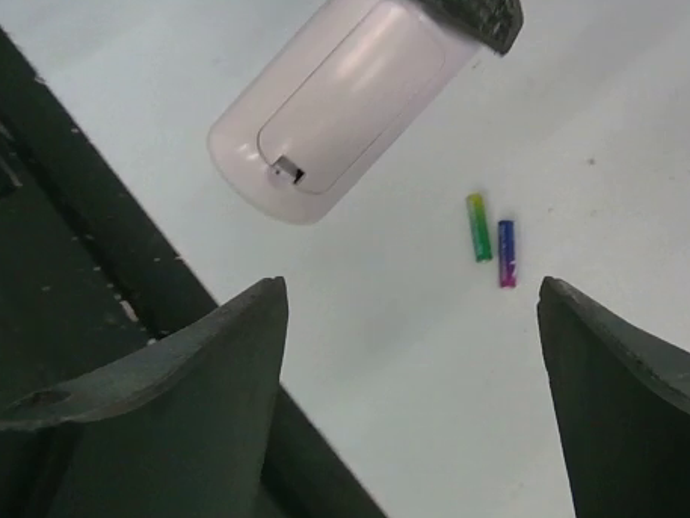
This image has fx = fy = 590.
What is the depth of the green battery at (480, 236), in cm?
37.6
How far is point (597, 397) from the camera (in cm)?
10.1
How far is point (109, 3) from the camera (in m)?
0.408
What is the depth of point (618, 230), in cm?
38.9
